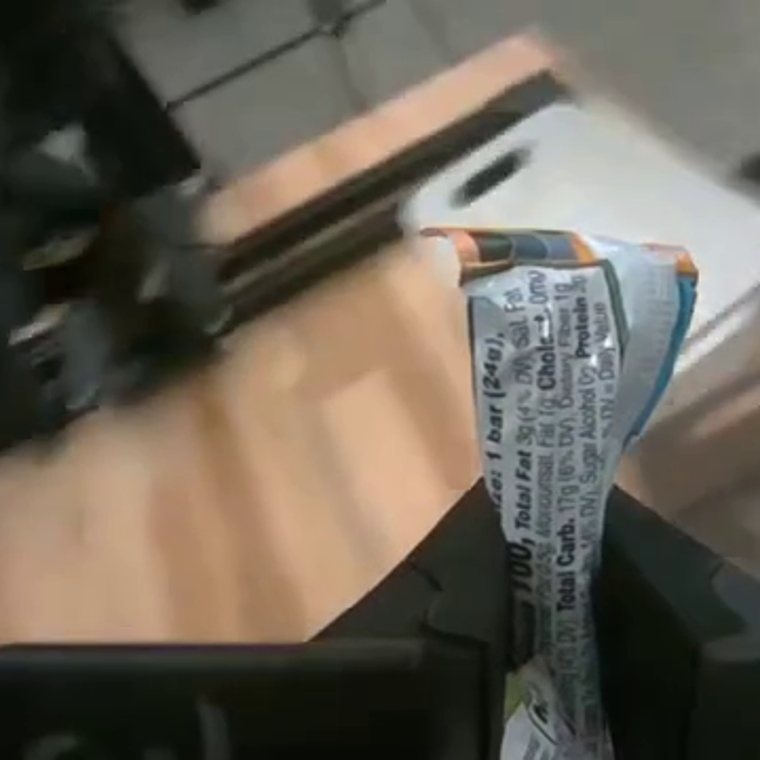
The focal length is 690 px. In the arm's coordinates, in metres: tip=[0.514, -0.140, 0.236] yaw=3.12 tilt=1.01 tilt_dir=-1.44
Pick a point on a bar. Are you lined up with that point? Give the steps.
Bar: at (568, 381)
Where the gripper would land if it went straight down: (541, 500)
Offset right in the picture ≈ 0.008 m
Offset up in the picture ≈ 0.000 m
Picture right, in the arm's axes = (cos(yaw), sin(yaw)) = (cos(3.12), sin(3.12)) = (-1.000, 0.022)
Picture up, in the arm's axes = (-sin(yaw), cos(yaw)) = (-0.022, -1.000)
Move = offset right × picture right + offset up × picture up = 0.008 × (-1.000, 0.022) + 0.000 × (-0.022, -1.000) = (-0.008, 0.000) m
Target = tip + move = (0.514, -0.140) + (-0.008, 0.000) = (0.506, -0.140) m
Distance to move = √((-0.008)² + 0.000²) = 0.008 m
Lined up (within 0.02 m)? 0.008 < 0.02, so yes
